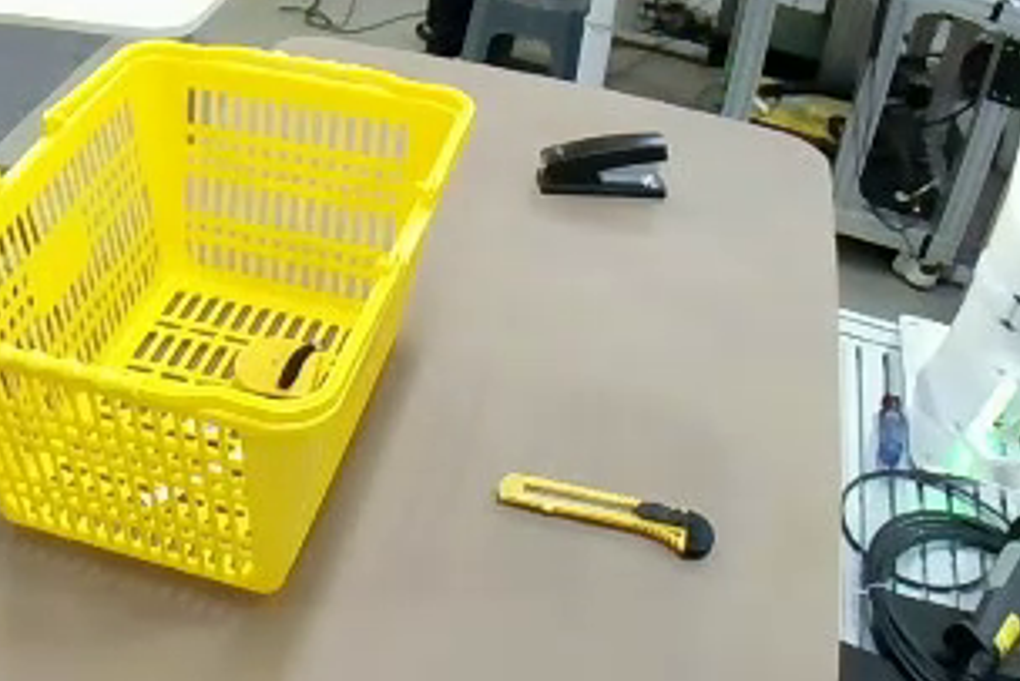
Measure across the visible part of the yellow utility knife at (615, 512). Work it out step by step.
True size ≈ 14.3 cm
Opposite edges: (505, 480), (714, 542)
Size in pixels = √((714 - 505)² + (542 - 480)²) = 218 px
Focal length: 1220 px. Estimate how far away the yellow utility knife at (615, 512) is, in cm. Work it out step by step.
Depth = focal length · true size / size in pixels = 1220 · 14.3 / 218 = 80.0 cm
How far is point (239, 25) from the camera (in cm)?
327.5
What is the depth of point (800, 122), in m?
2.54
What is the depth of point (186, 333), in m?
0.89
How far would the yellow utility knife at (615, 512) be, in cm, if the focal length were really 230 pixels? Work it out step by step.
Depth = focal length · true size / size in pixels = 230 · 14.3 / 218 = 15.1 cm
